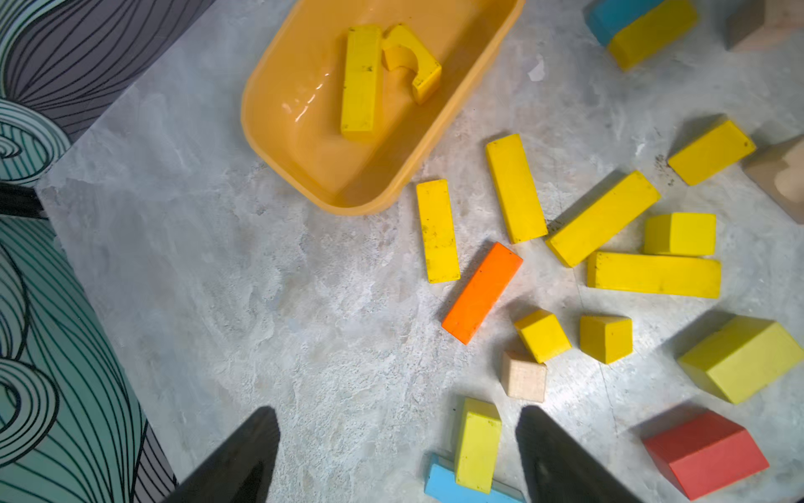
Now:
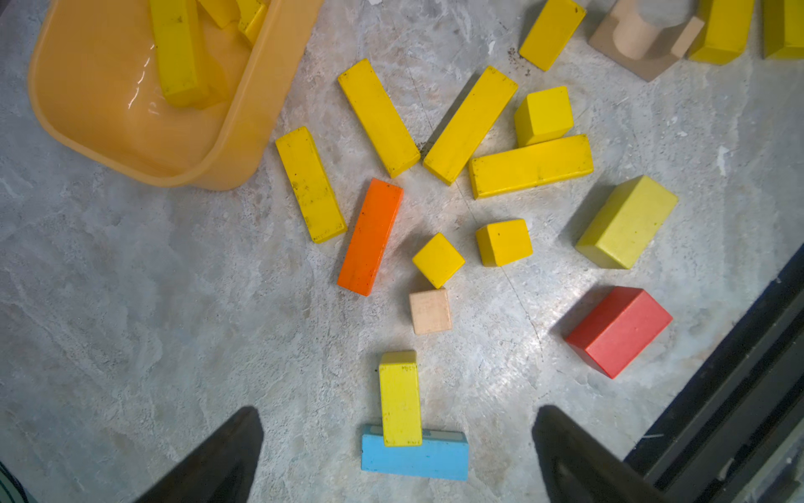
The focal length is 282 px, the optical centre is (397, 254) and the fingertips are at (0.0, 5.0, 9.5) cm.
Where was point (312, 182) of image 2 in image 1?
[441, 230]
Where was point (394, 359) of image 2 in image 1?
[480, 410]
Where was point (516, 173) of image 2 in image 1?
[638, 278]
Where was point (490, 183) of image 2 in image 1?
[609, 279]
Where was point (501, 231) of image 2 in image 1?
[615, 330]
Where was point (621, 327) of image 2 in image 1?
[712, 457]
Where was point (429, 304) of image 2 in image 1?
[527, 375]
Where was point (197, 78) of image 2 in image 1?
[373, 123]
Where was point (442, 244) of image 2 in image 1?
[554, 325]
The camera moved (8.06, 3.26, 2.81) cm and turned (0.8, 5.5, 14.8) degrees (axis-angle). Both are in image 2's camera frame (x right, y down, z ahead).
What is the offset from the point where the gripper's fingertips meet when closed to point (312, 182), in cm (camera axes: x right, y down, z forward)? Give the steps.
In image 1: (441, 230)
Lens distortion: small
Without the rotation = (441, 230) rotated by (-0.8, -5.5, -14.8) degrees = (407, 227)
Shift in x = 407 - 312 = 95 px
Pixels from centre = 407 - 397 = 10 px
Depth = (focal length * move right - pixels from centre * move ahead) / shift = (282 * 8.06 - 10 * 2.81) / 95 = (2272.92 - 28.1) / 95 = 2244.82 / 95 = 23.6 cm
Right of the camera ≈ -7.1 cm
Down from the camera ≈ -5.7 cm
Offset = (right, down, depth) - fingertips = (-7.1, -5.7, 23.6) - (0.0, 5.0, 9.5) = (-7.1, -10.7, 14.1) cm
Would the fingertips close on that exact spot? no
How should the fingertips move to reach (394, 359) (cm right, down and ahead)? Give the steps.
In image 1: (480, 410)
Lens distortion: small
Without the rotation = (480, 410) rotated by (-0.8, -5.5, -14.8) degrees = (488, 388)
Shift in x = 488 - 394 = 94 px
Pixels from centre = 488 - 397 = 91 px
Depth = (focal length * move right - pixels from centre * move ahead) / shift = (282 * 8.06 - 91 * 2.81) / 94 = (2272.92 - 255.71) / 94 = 2017.21 / 94 = 21.5 cm
Right of the camera ≈ -0.2 cm
Down from the camera ≈ 7.4 cm
Offset = (right, down, depth) - fingertips = (-0.2, 7.4, 21.5) - (0.0, 5.0, 9.5) = (-0.2, 2.4, 12.0) cm
Would the fingertips close on that exact spot? no
